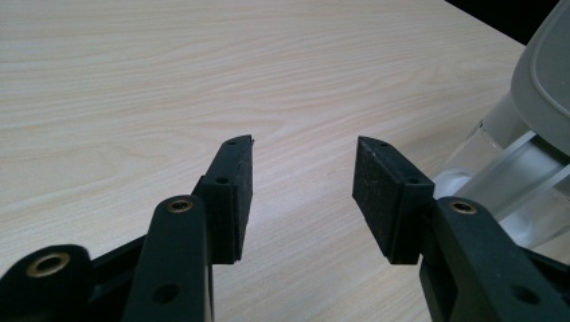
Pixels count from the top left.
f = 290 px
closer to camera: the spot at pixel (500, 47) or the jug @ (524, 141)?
the jug @ (524, 141)
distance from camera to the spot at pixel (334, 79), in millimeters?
295 millimeters
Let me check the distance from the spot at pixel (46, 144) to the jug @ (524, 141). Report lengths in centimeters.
25.7 centimeters
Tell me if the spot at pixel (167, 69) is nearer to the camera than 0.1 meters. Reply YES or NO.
NO
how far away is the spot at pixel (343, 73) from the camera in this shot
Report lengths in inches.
12.2 inches
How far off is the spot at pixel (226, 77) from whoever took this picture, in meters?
0.261 meters
